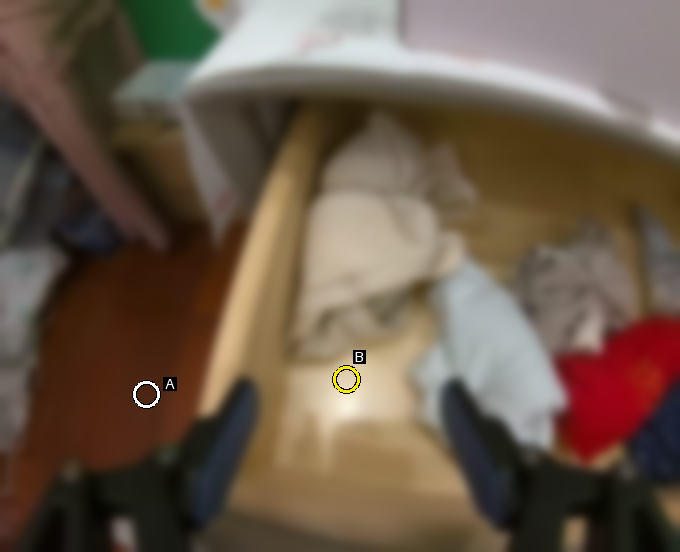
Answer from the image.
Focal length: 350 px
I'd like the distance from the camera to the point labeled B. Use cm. The point labeled B has a depth from the camera of 21.4 centimetres.
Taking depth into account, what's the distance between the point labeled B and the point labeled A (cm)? The distance from the point labeled B to the point labeled A is 50.5 centimetres.
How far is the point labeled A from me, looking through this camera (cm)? Measured from the camera, the point labeled A is 54.2 centimetres away.
